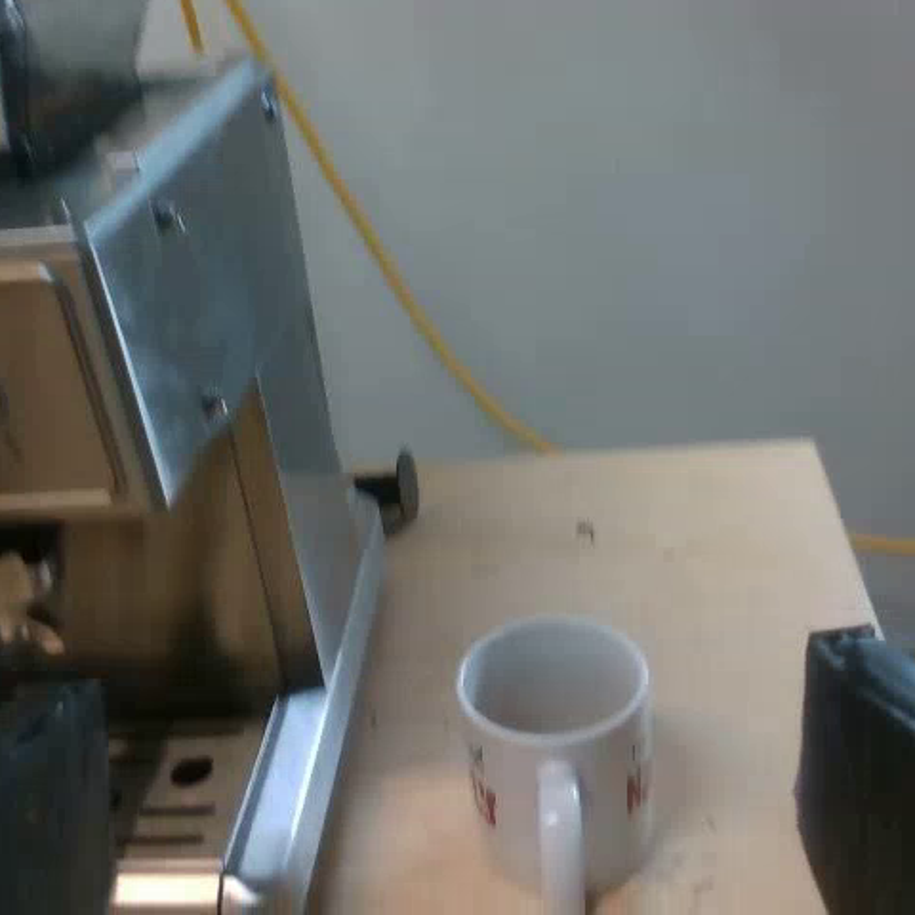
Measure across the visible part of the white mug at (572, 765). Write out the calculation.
Physical size ~ 7.5 cm
Edges: (470, 769), (651, 762)
Size in pixels = sqrt((651 - 470)**2 + (769 - 762)**2) = 181 px
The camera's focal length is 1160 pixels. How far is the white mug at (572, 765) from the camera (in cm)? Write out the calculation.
Distance = focal length * physical size / size in pixels = 1160 * 7.5 / 181 = 48.1 cm
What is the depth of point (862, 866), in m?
0.10
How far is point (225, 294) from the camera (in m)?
0.46
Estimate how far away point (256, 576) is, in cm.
53.4
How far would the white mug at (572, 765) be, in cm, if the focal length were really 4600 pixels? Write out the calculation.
Distance = focal length * physical size / size in pixels = 4600 * 7.5 / 181 = 190.6 cm
